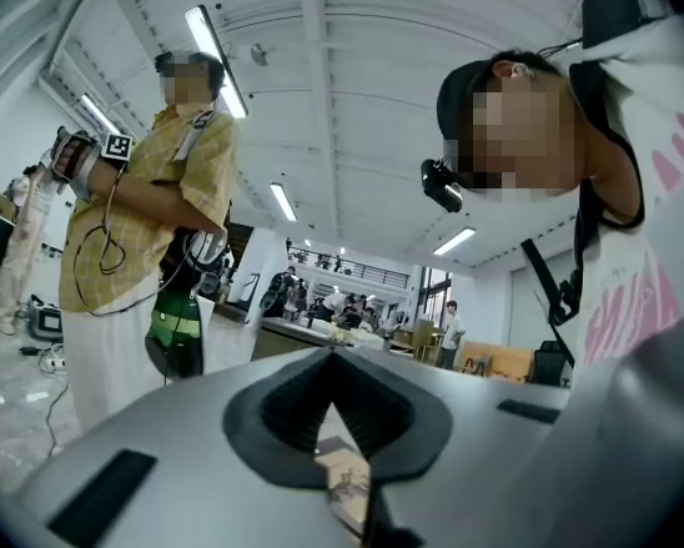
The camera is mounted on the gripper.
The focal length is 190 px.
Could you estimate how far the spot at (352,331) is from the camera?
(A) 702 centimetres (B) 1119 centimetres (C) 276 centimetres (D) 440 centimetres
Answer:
(C)
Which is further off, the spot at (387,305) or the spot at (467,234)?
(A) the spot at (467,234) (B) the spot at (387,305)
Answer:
(B)
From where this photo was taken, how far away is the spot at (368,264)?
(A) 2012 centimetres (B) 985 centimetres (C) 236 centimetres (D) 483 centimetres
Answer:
(D)
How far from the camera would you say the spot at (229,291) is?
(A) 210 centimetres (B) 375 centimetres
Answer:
(B)
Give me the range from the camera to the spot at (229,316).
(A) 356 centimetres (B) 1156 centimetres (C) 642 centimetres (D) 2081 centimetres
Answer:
(A)
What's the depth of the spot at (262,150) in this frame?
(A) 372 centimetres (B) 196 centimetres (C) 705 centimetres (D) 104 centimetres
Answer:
(B)
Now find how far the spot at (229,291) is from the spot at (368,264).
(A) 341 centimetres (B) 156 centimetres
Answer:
(A)
